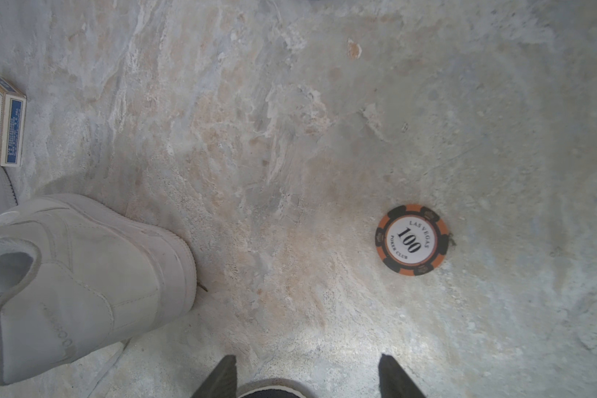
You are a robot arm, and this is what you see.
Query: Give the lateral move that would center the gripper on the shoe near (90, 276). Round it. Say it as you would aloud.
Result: Left fourteen centimetres.
